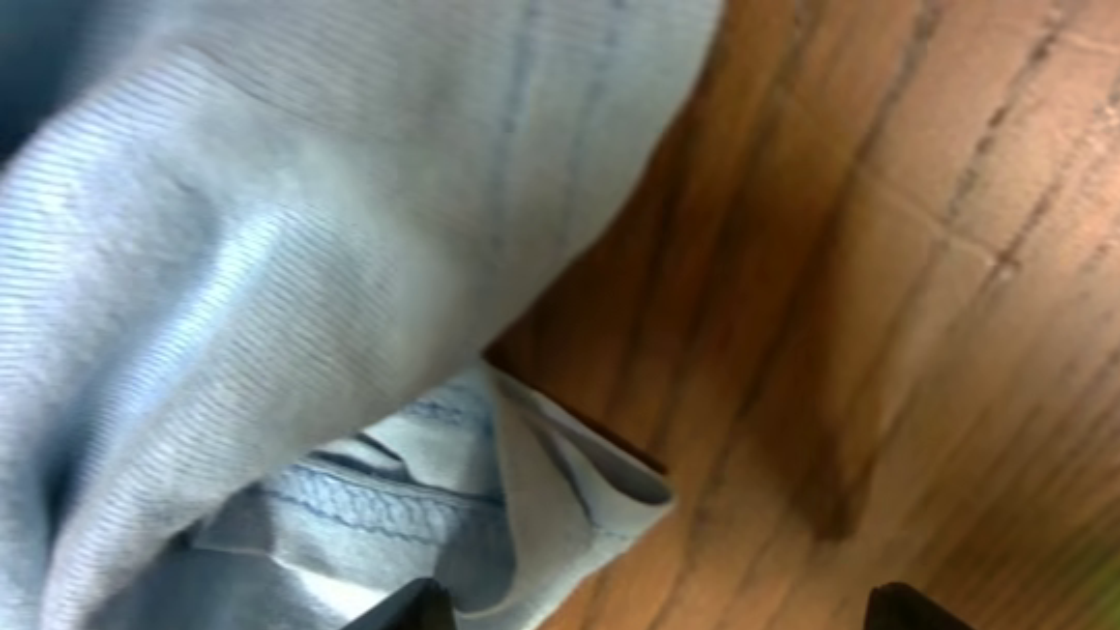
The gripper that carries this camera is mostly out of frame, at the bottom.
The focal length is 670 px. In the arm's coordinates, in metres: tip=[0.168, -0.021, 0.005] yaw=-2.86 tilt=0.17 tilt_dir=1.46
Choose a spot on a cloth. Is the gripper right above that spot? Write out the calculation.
Cloth: at (311, 179)
Going straight down, the gripper lands at: (662, 531)
Offset right in the picture ≈ -0.033 m
Offset up in the picture ≈ 0.063 m
Picture right, in the arm's axes = (cos(yaw), sin(yaw)) = (cos(-2.86), sin(-2.86)) = (-0.961, -0.278)
Picture up, in the arm's axes = (-sin(yaw), cos(yaw)) = (0.278, -0.961)
Move = offset right * picture right + offset up * picture up = -0.033 * (-0.961, -0.278) + 0.063 * (0.278, -0.961) = (0.049, -0.051) m
Target = tip + move = (0.168, -0.021) + (0.049, -0.051) = (0.217, -0.072) m
Distance to move = sqrt(0.049^2 + (-0.051)^2) = 0.071 m
Lined up (within 0.02 m)? 0.071 >= 0.02, so no
